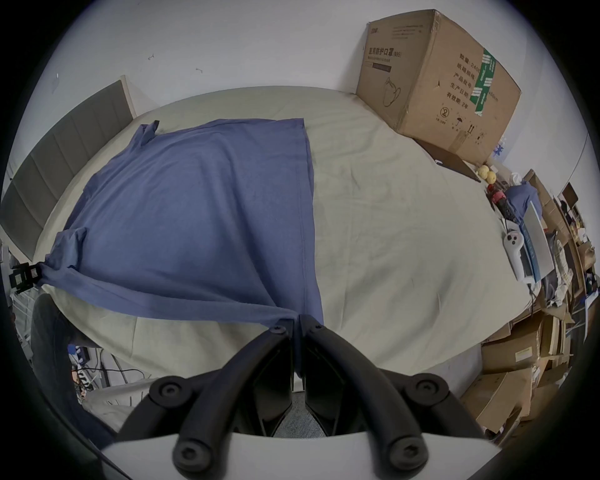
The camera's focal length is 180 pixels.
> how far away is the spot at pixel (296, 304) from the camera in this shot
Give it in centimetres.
Roughly 16.2cm.
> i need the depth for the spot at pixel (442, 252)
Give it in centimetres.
Roughly 22.1cm.
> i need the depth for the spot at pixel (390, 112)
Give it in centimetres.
Roughly 48.0cm.
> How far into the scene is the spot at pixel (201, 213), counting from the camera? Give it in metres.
Roughly 0.214m.
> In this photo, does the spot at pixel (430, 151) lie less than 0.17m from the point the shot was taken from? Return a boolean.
False
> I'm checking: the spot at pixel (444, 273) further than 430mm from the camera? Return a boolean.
False
